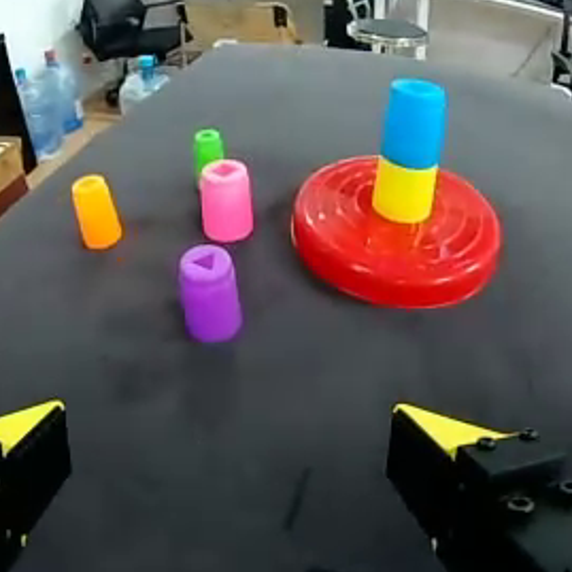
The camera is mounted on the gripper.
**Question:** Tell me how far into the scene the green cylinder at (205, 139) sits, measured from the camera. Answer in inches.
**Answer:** Approx. 15.6 inches

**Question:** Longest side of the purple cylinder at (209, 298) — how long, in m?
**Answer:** Approx. 0.063 metres

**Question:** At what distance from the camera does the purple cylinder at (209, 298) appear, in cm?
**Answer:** Approx. 26.3 centimetres

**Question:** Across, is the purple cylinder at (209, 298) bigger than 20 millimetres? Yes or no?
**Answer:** Yes

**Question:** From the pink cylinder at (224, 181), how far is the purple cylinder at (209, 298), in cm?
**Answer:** Approx. 10.7 centimetres

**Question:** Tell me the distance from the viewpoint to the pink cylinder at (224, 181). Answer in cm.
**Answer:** Approx. 33.3 centimetres

